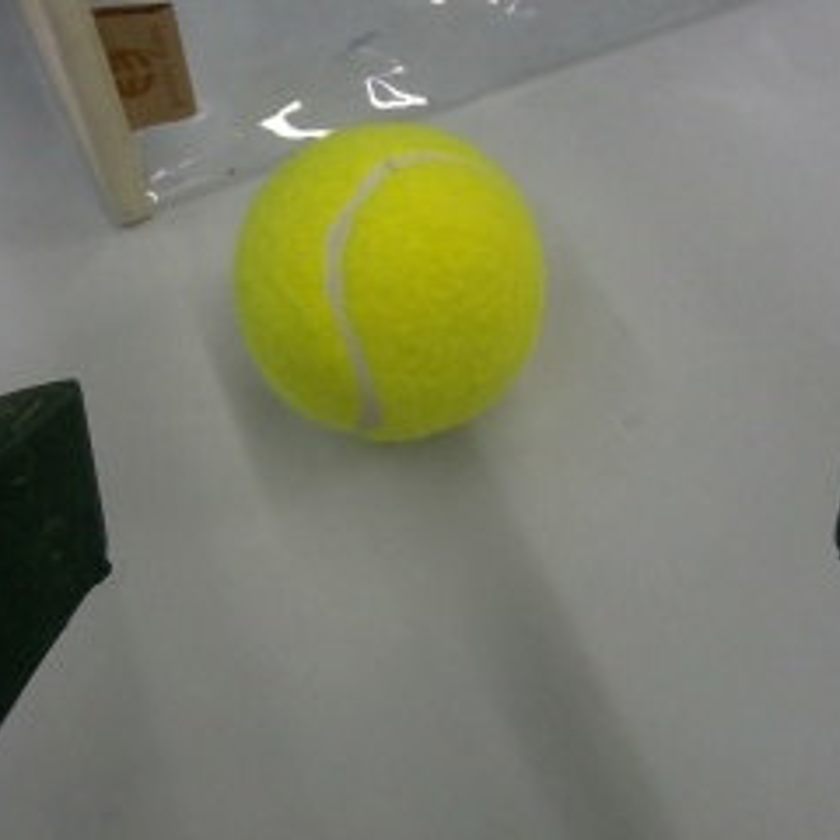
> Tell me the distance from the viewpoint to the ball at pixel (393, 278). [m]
0.133 metres
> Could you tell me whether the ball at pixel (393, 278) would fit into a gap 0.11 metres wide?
yes
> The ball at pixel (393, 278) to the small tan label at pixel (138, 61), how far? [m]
0.093 metres
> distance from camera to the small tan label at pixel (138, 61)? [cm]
17.5 centimetres
